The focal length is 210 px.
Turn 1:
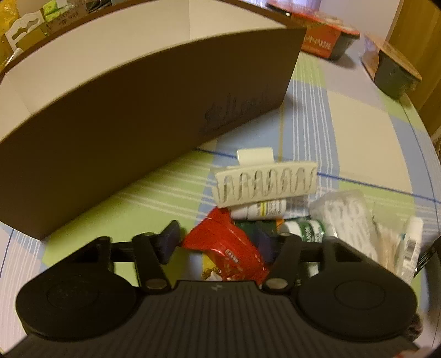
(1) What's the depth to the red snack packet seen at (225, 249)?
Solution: 13.5 centimetres
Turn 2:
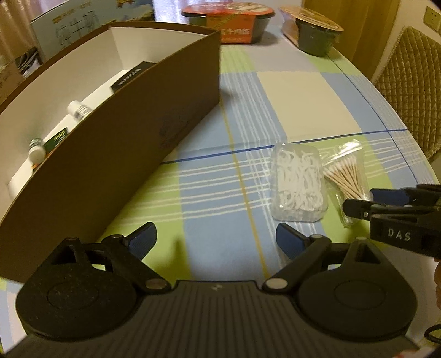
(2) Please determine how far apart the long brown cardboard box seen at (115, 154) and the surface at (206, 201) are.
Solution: 10.5 centimetres
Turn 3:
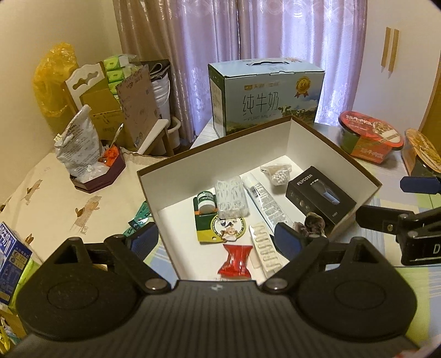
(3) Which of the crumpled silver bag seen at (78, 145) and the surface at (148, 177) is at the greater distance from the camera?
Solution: The crumpled silver bag seen at (78, 145)
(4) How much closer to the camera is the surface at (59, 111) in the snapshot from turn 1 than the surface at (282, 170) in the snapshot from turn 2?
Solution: 12.2 centimetres
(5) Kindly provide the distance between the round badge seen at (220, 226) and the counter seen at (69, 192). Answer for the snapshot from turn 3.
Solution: 87.6 centimetres
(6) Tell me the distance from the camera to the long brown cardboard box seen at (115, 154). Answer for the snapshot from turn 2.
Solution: 16.5 centimetres
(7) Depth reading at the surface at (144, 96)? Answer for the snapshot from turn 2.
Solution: 16.1 centimetres
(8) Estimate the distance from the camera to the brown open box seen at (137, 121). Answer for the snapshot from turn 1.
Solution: 13.5 centimetres
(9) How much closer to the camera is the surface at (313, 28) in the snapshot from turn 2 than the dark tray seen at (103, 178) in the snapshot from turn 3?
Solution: 49.3 centimetres
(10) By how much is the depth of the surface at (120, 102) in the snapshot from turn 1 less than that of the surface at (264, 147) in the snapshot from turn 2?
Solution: 13.9 centimetres
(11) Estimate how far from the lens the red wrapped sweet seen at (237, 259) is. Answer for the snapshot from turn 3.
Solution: 30.6 centimetres
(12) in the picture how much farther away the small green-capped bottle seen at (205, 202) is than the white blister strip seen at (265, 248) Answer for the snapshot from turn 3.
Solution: 8.3 centimetres
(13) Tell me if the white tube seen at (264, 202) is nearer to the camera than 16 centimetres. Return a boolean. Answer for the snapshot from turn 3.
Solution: False
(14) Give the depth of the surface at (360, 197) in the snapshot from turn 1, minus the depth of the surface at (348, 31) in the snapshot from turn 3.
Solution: -68.4 centimetres
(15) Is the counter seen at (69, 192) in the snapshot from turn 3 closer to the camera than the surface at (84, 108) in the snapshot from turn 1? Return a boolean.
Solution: False
